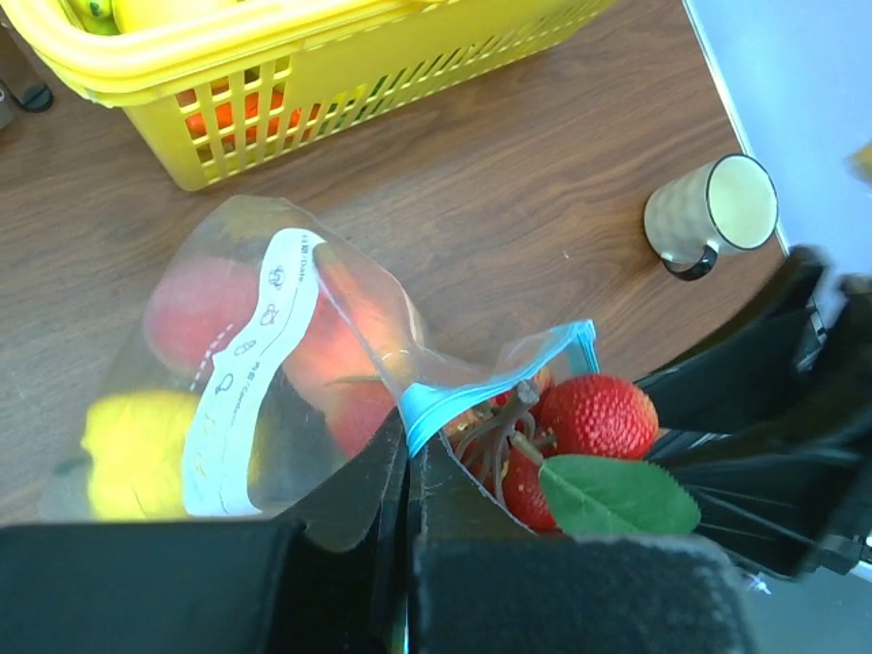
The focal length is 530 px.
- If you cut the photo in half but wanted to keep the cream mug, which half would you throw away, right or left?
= left
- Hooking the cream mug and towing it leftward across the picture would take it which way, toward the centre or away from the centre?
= toward the centre
